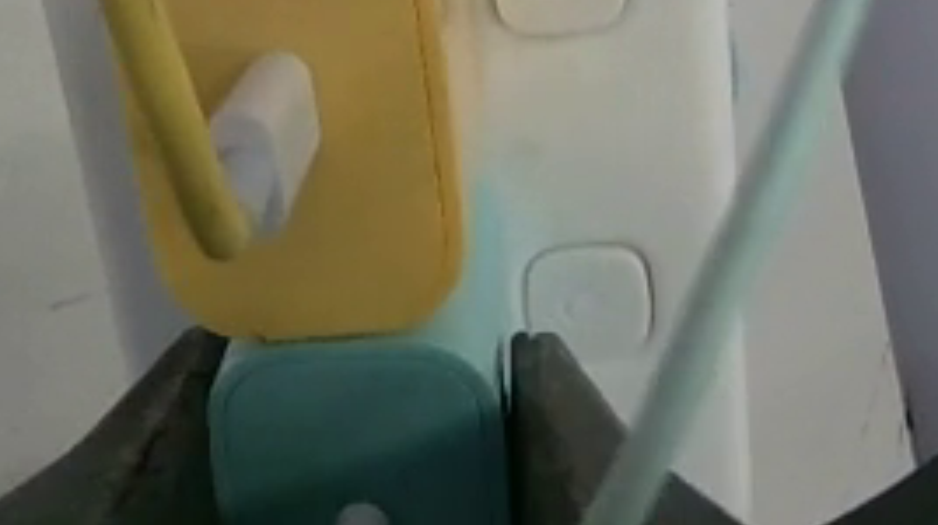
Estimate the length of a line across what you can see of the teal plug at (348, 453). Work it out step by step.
Actual size ≈ 2.6 cm
Edges: (215, 453), (505, 453)
Apparent size = 505 − 215 = 290 px
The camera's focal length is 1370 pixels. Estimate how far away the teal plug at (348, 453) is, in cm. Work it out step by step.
Depth = focal length × actual size / apparent size = 1370 × 2.6 / 290 = 12.3 cm
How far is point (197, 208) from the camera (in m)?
0.10
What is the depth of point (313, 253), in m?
0.12
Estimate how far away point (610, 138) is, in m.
0.15
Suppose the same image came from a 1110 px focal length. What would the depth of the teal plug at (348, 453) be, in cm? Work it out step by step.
Depth = focal length × actual size / apparent size = 1110 × 2.6 / 290 = 10.0 cm
